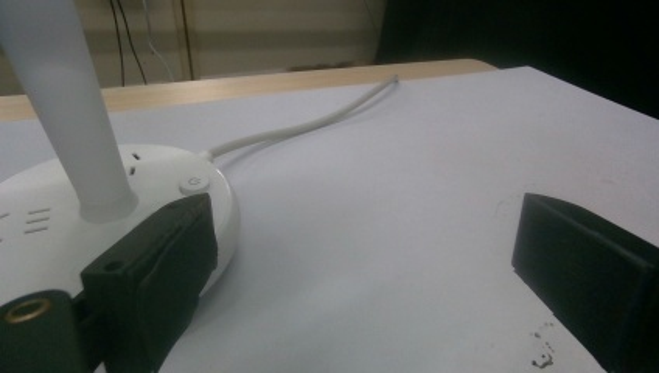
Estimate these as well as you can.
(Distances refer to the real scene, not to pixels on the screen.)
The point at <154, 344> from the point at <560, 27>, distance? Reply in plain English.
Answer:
About 99.4 centimeters.
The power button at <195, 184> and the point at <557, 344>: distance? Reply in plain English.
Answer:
Approximately 19.8 centimeters.
